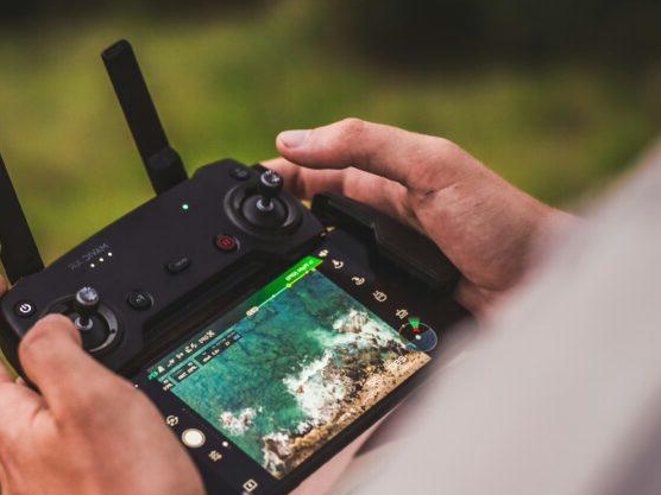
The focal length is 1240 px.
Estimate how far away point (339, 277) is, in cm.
55.3
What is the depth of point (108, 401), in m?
0.449
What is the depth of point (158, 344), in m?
0.530
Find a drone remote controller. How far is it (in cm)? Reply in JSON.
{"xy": [233, 304], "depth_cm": 54.4}
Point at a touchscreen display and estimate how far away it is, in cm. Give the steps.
Location: (289, 366)
Endpoints: (149, 380), (416, 337)
Apparent span = sqrt((416 - 149)^2 + (380 - 337)^2) = 270 px
Physical span ≈ 11.4 cm
Distance from the camera = focal length * physical span / apparent span = 1240 * 11.4 / 270 = 52.4 cm
